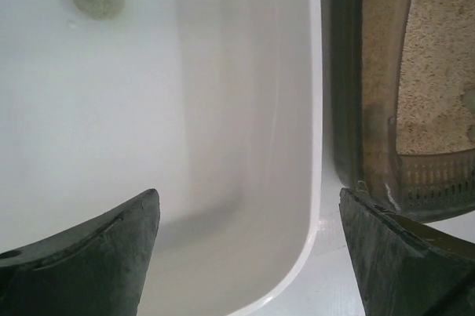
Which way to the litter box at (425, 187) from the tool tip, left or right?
right
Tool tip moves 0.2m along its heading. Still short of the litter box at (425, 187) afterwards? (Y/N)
N
